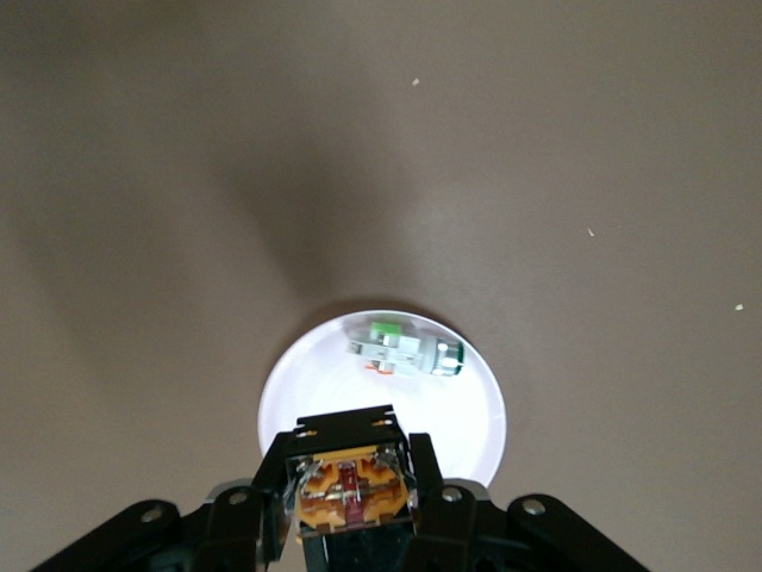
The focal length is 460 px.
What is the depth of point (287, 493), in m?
0.138
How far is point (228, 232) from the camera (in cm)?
34.0
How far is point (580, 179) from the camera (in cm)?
33.1
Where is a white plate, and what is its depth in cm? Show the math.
Location: (318, 378)
Opposite edges: (270, 373), (503, 406)
Size in the image = √((503 - 270)² + (406 - 373)²) = 235 px
Actual size ≈ 17.6 cm
Distance = focal length × actual size / size in the image = 460 × 17.6 / 235 = 34.5 cm
